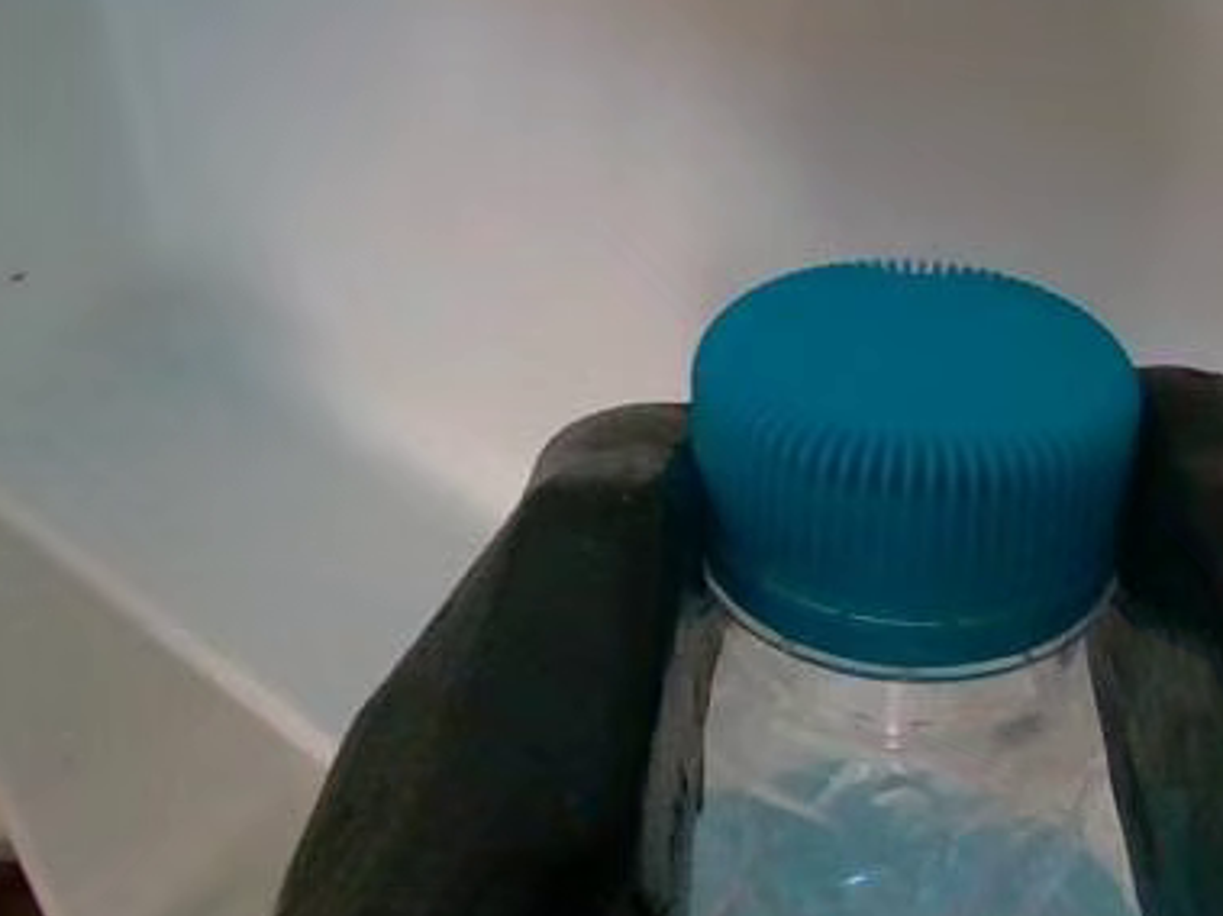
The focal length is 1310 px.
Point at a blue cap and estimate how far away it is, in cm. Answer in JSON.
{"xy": [908, 427], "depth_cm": 7.7}
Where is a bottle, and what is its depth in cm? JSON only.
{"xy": [937, 566], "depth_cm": 7.6}
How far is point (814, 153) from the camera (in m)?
0.18
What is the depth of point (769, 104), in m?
0.18
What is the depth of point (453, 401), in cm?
25.8
